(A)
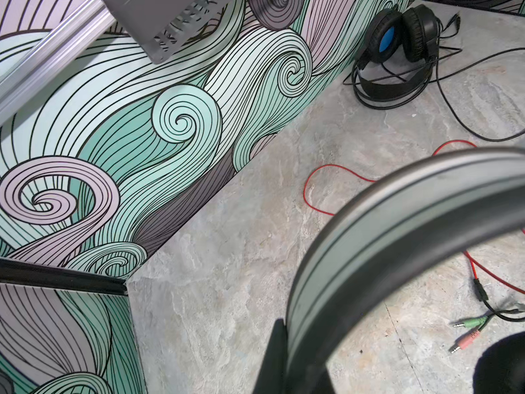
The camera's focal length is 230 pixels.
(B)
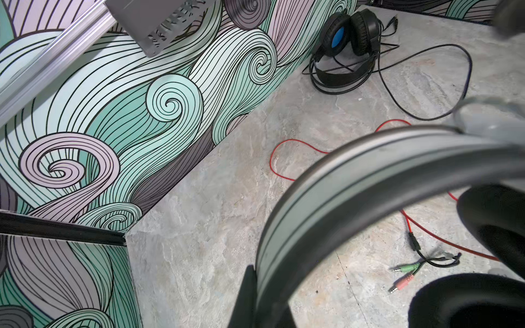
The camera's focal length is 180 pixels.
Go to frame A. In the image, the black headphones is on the right.
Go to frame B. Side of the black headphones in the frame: right.
